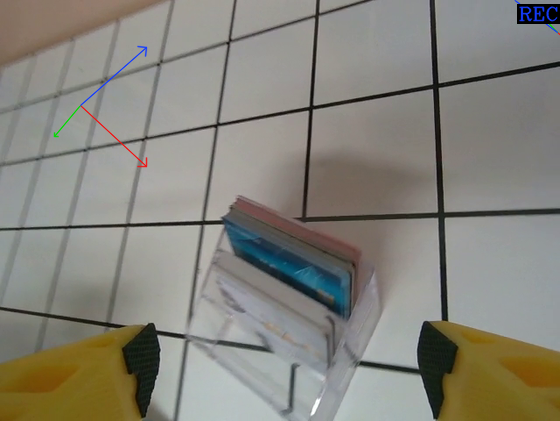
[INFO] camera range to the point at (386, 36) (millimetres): 287
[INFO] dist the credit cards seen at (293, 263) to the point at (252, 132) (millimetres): 169
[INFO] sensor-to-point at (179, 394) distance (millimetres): 282
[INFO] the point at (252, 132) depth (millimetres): 322
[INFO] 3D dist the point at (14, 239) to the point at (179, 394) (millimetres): 333
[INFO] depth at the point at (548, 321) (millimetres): 193
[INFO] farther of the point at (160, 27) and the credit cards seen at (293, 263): point at (160, 27)
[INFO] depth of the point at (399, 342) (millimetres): 223
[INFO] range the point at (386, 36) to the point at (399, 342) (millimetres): 240
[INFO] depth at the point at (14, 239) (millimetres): 448
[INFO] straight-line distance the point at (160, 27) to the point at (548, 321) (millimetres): 483
